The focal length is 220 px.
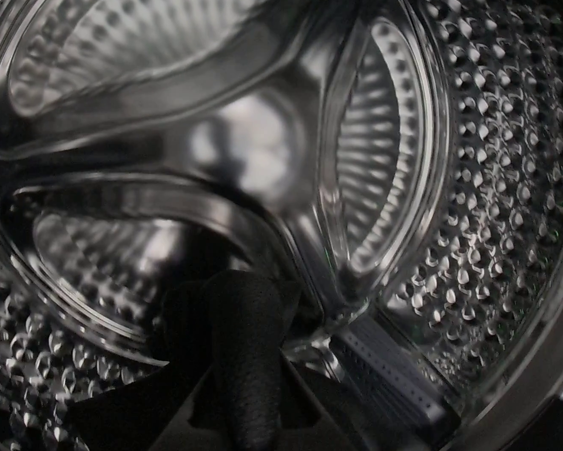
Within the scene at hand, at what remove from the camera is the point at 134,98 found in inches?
4.98

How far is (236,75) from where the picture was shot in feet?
0.469

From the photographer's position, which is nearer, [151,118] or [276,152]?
[151,118]

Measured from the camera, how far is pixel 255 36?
5.57 inches

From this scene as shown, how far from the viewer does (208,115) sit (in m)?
0.148

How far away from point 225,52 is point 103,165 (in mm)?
129

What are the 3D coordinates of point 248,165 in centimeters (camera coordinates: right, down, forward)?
(-2.5, -4.8, 17.0)

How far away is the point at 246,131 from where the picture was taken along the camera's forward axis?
6.42 inches

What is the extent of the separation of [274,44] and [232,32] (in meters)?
0.034

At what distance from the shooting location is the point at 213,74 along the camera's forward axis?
13.8 cm

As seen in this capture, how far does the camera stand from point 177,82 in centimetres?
13.2

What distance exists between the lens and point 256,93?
156 millimetres

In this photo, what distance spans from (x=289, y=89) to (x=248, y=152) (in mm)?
62

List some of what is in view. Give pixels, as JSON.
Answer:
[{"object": "steel drum", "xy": [221, 141]}]

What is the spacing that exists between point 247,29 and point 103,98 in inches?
4.96

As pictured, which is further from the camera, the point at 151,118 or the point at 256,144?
the point at 256,144

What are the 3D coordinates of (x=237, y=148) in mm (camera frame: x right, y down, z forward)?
(-33, -60, 164)
